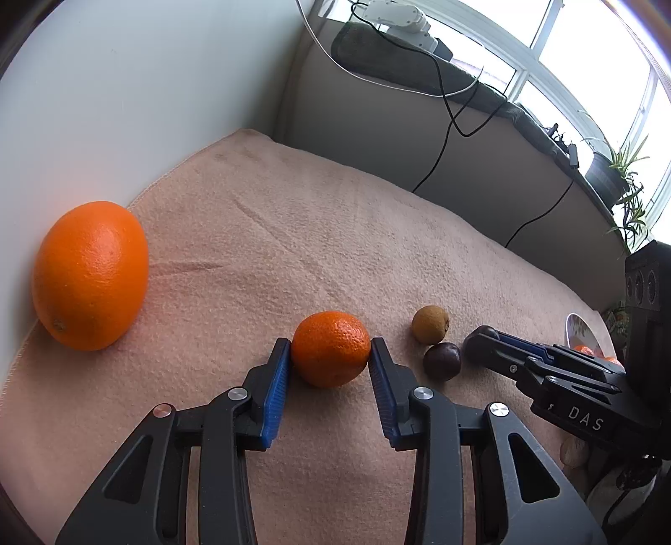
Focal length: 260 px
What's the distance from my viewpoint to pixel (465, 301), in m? 0.194
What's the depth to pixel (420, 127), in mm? 338
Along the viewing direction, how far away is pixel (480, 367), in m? 0.157
